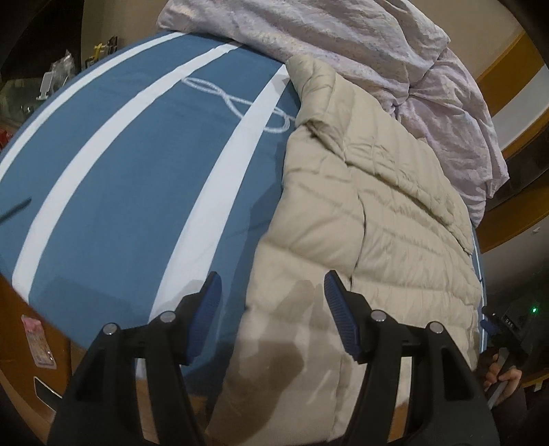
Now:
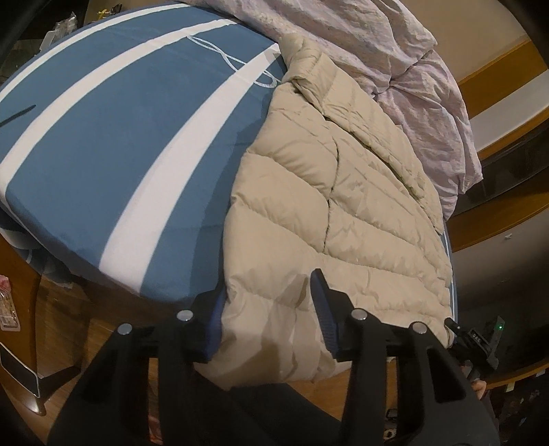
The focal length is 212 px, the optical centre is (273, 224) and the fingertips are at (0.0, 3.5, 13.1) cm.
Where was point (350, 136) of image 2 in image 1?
[376, 180]
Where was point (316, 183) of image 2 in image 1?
[340, 265]
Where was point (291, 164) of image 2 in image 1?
[313, 251]
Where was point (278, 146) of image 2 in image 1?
[297, 234]
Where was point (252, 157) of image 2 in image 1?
[268, 252]
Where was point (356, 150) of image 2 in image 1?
[383, 197]
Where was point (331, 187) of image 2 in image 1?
[355, 263]
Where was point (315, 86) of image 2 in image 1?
[333, 129]
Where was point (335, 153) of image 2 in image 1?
[361, 218]
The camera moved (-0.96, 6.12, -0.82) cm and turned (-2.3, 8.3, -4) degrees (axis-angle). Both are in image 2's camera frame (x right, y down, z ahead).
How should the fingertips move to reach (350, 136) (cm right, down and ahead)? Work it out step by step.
In image 1: (376, 180)
Lens distortion: too large to triangulate
Depth ≈ 24.7 cm
Right of the camera ≈ 10.1 cm
Down from the camera ≈ -11.5 cm
Offset = (right, down, depth) - fingertips = (10.1, -11.5, 24.7) - (0.0, 3.5, 13.1) = (10.1, -15.0, 11.6) cm
Is that point where the fingertips would close? no
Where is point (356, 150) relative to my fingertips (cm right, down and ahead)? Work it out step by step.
In image 1: (383, 197)
Lens distortion: too large to triangulate
Depth ≈ 24.0 cm
Right of the camera ≈ 10.5 cm
Down from the camera ≈ -9.3 cm
Offset = (right, down, depth) - fingertips = (10.5, -9.3, 24.0) - (0.0, 3.5, 13.1) = (10.5, -12.8, 10.9) cm
Is that point where the fingertips would close? no
